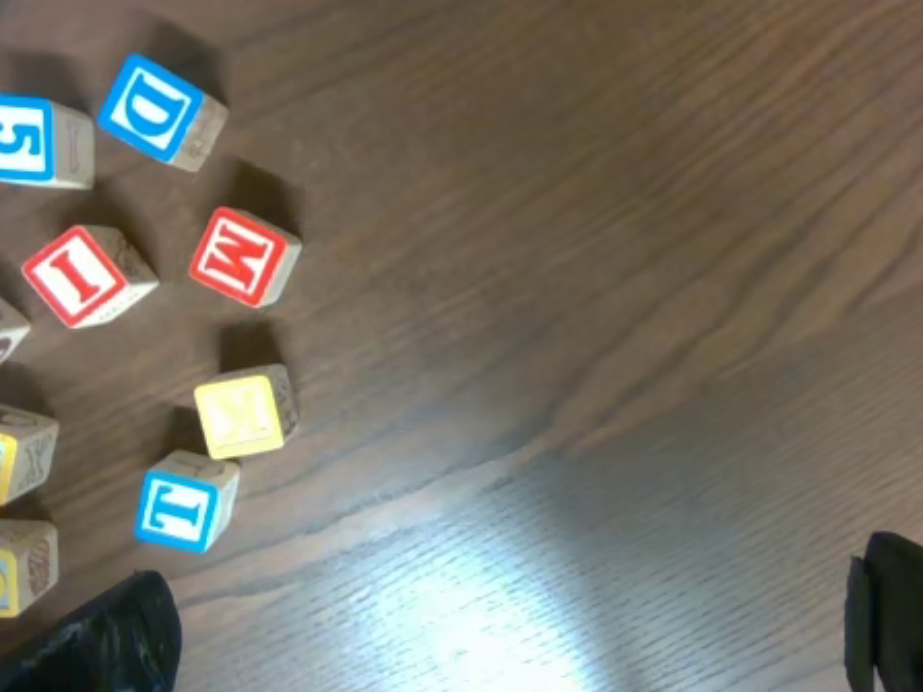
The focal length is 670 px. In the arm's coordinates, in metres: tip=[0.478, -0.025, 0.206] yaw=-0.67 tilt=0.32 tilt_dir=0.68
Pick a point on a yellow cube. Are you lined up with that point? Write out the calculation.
Yellow cube: at (1, 562)
Spot straight below the gripper: (466, 390)
Gap right in the picture ≈ -0.191 m
Gap up in the picture ≈ -0.065 m
Picture right, in the arm's axes = (cos(yaw), sin(yaw)) = (cos(-0.67), sin(-0.67)) = (0.784, -0.621)
Picture up, in the arm's axes = (-sin(yaw), cos(yaw)) = (0.621, 0.784)
Move = gap right × picture right + gap up × picture up = -0.191 × (0.784, -0.621) + (-0.065) × (0.621, 0.784) = (-0.190, 0.068) m
New position = tip + move = (0.478, -0.025) + (-0.190, 0.068) = (0.288, 0.043) m
Length of the move = √((-0.190)² + 0.068²) = 0.202 m
Lined up (within 0.02 m)? 0.202 ≥ 0.02, so no
